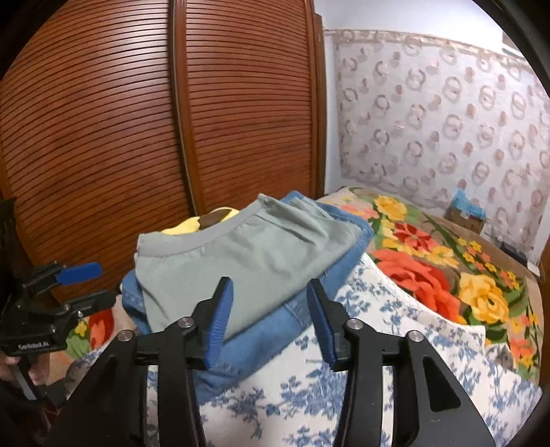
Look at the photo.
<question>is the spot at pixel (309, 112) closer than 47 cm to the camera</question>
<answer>No.</answer>
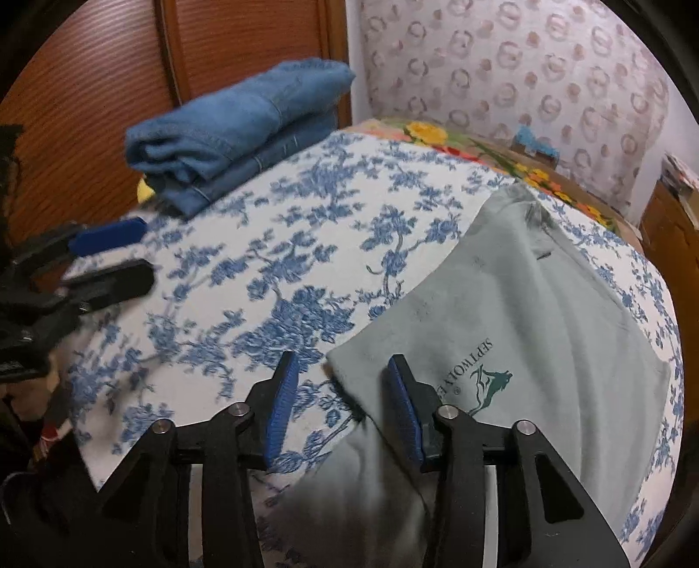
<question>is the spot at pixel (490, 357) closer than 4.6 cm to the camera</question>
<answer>No.</answer>
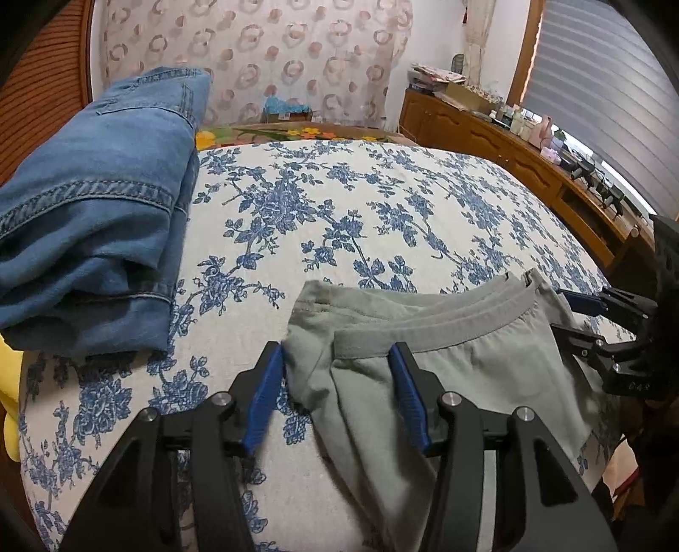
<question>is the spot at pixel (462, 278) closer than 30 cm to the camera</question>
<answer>Yes.</answer>
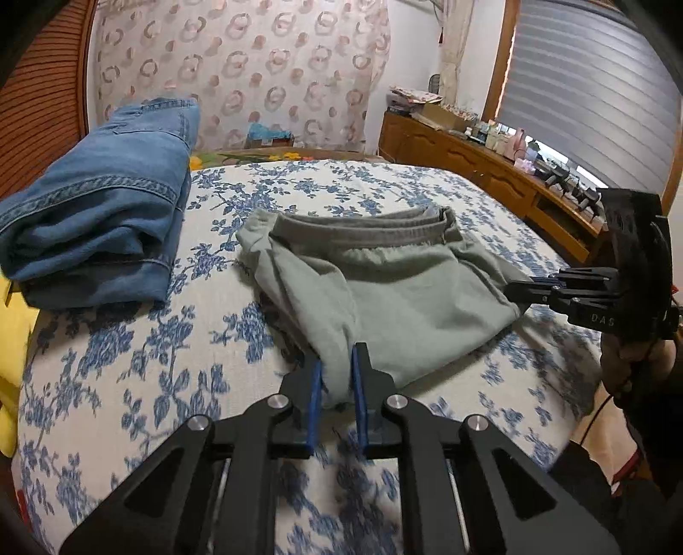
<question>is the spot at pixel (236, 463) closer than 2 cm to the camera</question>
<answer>No.</answer>
